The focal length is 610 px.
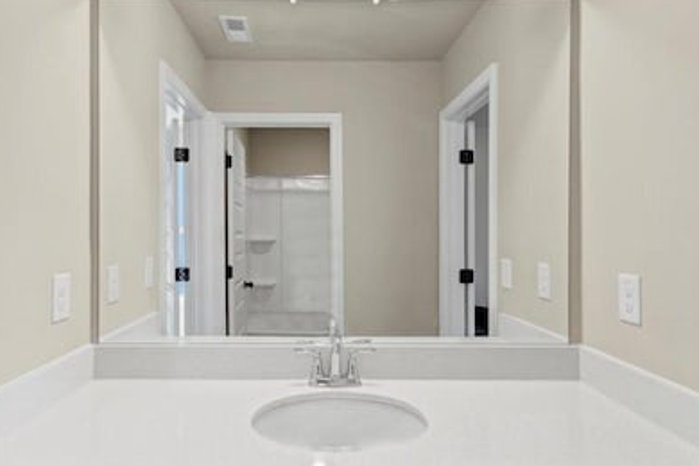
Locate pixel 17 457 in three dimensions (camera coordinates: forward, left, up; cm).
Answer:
(112, 62, -42)

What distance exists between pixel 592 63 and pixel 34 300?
1545 mm

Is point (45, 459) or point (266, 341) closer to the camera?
point (45, 459)

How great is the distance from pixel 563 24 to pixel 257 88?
2.93ft

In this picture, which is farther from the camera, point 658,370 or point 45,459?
point 658,370

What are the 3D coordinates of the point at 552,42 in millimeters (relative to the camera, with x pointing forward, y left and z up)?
(1768, -577, 546)

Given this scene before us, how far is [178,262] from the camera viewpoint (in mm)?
1791

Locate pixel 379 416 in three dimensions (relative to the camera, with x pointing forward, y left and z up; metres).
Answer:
(1.58, -0.07, -0.47)

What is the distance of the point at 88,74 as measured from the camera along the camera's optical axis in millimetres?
1684

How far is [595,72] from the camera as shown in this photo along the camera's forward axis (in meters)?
1.67

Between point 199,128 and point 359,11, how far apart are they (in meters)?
0.58

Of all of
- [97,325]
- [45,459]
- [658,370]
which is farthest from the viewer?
[97,325]

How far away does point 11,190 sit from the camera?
4.15ft

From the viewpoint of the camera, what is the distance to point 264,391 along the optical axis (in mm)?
1626

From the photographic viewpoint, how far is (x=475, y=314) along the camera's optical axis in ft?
5.91

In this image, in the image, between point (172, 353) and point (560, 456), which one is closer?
point (560, 456)

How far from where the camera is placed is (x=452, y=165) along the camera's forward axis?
71.2 inches

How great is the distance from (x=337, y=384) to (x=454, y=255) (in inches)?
19.9

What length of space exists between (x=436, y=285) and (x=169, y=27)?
1.08 m

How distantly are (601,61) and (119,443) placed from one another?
1.48m

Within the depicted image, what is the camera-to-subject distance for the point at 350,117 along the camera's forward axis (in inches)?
70.7

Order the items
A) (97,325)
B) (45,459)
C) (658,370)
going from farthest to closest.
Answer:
(97,325)
(658,370)
(45,459)

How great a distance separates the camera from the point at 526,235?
179 centimetres
